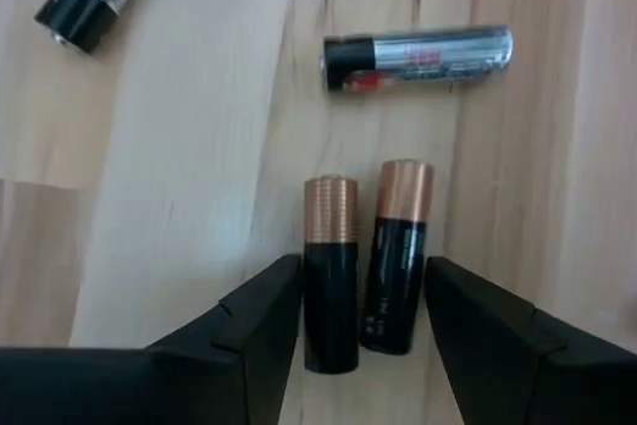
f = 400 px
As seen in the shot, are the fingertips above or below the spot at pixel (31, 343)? above
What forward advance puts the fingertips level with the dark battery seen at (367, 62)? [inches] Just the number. 0.6
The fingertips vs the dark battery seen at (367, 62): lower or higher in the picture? lower
